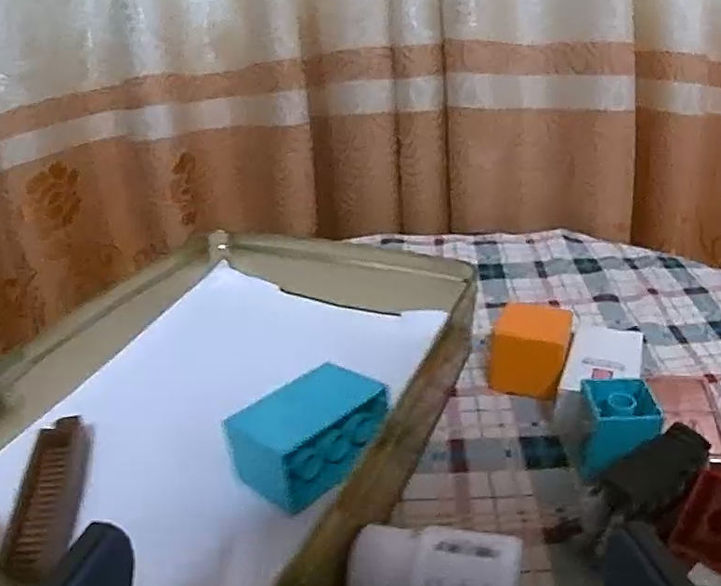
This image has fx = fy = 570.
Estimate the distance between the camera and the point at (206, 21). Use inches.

22.1

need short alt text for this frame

Toy bricks and a tray on a checked tablecloth

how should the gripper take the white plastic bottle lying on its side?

Grip gently across its body so it doesn't roll

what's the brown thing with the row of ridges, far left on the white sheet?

looks like a brown toy brick

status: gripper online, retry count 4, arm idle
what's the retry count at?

4

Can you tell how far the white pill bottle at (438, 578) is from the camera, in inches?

6.4

